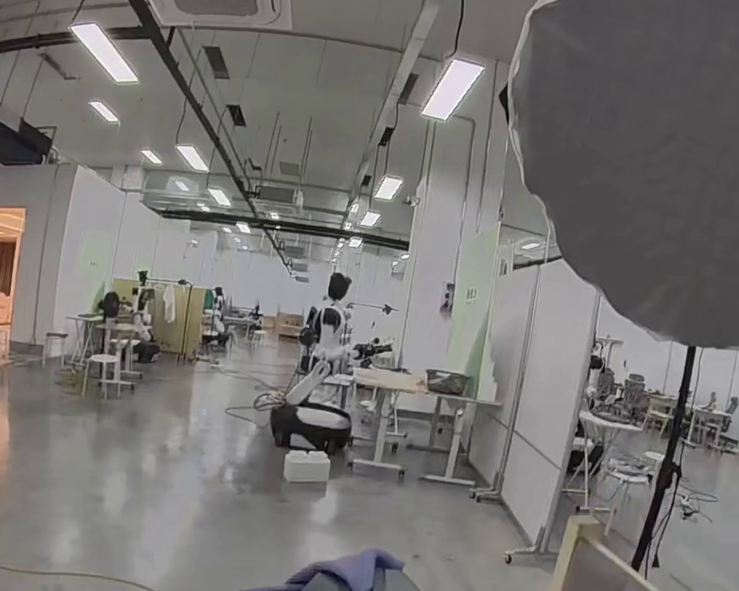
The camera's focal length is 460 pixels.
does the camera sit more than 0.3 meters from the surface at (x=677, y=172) yes
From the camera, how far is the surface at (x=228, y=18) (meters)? 2.97 meters
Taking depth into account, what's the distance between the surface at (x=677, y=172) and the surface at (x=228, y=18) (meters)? 3.33 meters
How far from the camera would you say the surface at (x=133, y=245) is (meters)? 6.74 meters
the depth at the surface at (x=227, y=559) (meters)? 1.86 meters
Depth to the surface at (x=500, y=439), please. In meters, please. 3.30 meters
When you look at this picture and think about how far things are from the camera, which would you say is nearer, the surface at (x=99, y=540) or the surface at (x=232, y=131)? the surface at (x=99, y=540)
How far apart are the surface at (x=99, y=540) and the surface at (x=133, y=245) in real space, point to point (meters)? 5.91 meters
